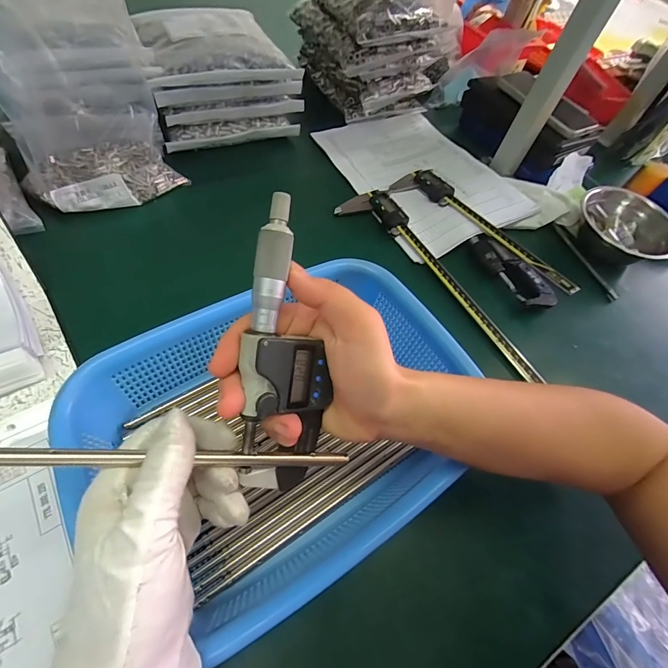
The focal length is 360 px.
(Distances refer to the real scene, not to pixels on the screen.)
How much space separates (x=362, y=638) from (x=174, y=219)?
1.655 feet

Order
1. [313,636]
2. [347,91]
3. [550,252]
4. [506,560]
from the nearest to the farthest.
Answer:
[313,636]
[506,560]
[550,252]
[347,91]

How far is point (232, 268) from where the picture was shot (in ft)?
1.801

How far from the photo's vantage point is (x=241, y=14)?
48.9cm

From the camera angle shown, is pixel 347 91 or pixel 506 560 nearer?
pixel 506 560

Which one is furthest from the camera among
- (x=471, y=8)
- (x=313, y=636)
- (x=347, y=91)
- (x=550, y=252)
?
(x=471, y=8)

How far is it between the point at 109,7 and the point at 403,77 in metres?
0.395

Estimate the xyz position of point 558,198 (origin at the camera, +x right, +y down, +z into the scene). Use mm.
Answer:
(312, -189, 496)

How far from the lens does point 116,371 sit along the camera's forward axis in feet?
0.891

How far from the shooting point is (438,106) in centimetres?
63.6

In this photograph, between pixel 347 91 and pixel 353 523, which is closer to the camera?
pixel 353 523

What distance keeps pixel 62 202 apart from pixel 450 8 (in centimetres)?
64.2

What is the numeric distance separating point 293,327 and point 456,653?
0.847 feet

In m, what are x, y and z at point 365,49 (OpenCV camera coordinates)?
(0.045, -0.399, 0.498)

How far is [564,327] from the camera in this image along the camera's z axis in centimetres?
48.0

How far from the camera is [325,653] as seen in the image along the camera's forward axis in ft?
0.827

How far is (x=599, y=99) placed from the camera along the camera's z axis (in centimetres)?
61.4

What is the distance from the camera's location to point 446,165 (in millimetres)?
536

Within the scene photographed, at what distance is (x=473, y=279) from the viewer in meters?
0.450

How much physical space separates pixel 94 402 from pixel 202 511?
12.2 cm

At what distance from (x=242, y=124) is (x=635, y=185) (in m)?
0.587

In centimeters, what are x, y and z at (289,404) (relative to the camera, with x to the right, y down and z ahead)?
(-2.4, 3.8, 19.4)

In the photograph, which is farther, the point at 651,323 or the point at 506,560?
the point at 651,323
